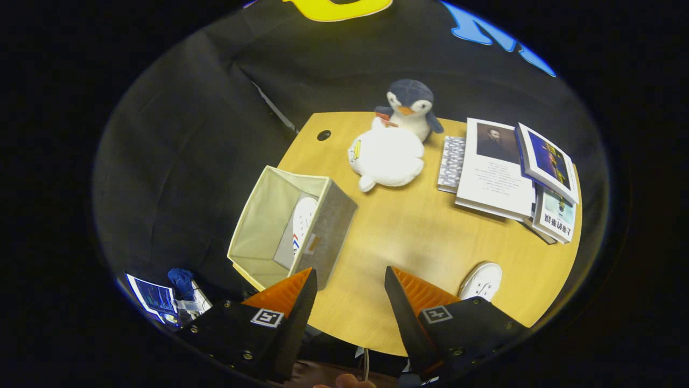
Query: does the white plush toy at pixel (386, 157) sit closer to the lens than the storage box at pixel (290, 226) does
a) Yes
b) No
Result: a) Yes
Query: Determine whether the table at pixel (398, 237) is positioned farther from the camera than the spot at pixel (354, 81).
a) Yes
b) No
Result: b) No
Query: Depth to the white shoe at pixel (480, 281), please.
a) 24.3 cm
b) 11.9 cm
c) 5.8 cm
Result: a) 24.3 cm
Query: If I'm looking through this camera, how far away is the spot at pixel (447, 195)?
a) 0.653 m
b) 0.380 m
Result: b) 0.380 m
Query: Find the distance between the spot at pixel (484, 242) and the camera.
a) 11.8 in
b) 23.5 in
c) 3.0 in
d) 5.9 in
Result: a) 11.8 in
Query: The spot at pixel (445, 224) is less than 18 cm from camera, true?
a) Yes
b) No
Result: b) No
